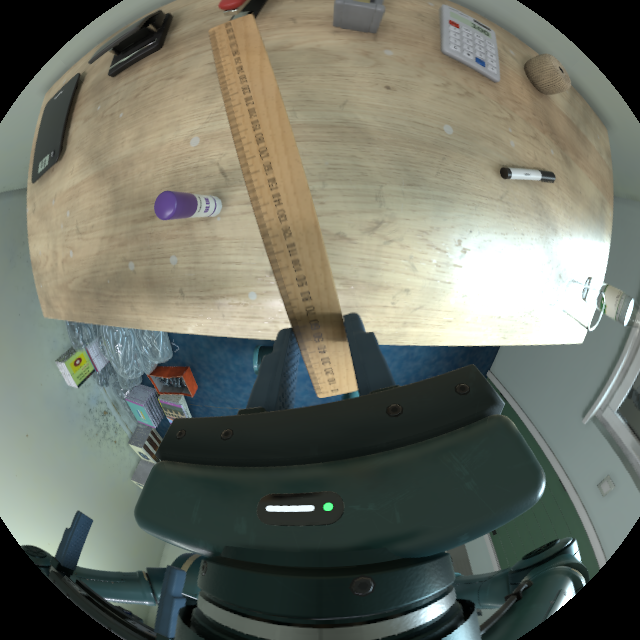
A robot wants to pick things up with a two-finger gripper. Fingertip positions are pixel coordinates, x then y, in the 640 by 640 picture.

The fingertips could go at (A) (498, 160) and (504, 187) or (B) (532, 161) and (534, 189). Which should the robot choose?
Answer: B

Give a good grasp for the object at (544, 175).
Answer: [[525, 162], [530, 187]]

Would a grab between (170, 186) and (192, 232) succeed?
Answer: Yes

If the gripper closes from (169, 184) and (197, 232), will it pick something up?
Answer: Yes

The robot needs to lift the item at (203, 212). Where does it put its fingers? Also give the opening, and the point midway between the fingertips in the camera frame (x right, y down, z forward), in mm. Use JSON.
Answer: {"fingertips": [[182, 230], [187, 180]], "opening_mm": 46, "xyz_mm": [-123, -103, 161]}

